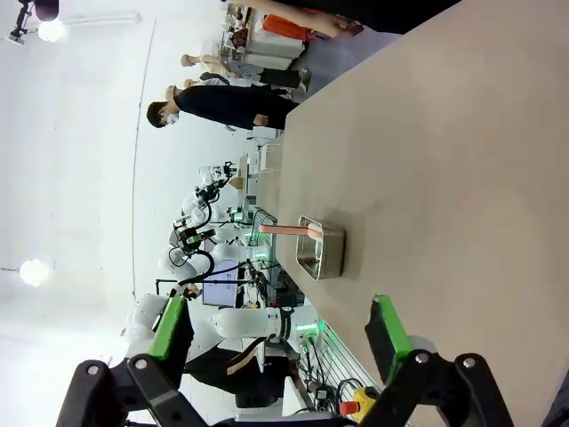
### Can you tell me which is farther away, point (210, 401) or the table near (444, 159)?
point (210, 401)

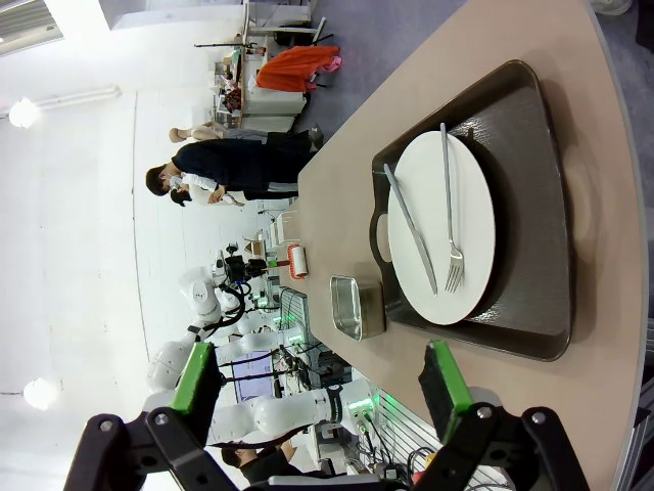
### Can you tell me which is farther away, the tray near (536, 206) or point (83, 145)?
point (83, 145)

